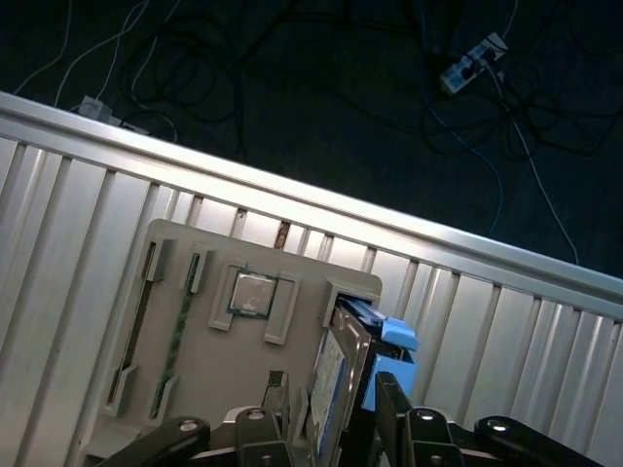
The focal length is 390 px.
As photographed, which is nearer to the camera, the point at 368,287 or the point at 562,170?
the point at 368,287

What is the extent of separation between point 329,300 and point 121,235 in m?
0.190

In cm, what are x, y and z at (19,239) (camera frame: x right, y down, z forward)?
(-25.2, 0.1, 32.8)

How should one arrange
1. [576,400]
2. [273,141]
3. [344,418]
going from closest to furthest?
[344,418], [576,400], [273,141]

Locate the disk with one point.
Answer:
(333,365)

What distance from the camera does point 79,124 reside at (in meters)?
0.333

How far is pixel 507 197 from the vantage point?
1190mm

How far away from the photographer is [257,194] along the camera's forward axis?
340mm

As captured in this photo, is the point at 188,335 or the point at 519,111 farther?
the point at 519,111

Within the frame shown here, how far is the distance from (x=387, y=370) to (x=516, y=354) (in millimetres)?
228

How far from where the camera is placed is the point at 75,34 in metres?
1.170

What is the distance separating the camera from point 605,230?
1.200 metres

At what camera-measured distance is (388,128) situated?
1.178 m

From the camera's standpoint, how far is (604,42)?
3.946ft

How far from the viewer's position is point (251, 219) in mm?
338

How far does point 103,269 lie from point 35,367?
10.1 centimetres

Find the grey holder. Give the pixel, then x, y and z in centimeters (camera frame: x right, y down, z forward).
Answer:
[195, 331], at (-9.8, 7.8, 32.5)

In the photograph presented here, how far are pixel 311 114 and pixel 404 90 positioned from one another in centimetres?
29.5

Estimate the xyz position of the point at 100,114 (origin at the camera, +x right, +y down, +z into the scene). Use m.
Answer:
(-0.598, -0.353, 1.082)
